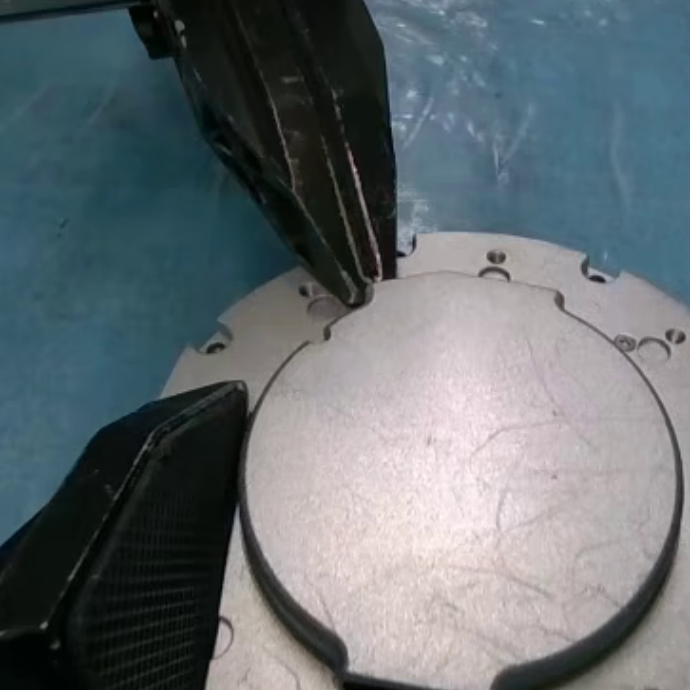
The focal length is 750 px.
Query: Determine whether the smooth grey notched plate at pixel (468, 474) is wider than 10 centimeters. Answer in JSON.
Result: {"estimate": false}
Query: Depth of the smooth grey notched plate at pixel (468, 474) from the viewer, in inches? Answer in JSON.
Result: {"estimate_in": 3.5}
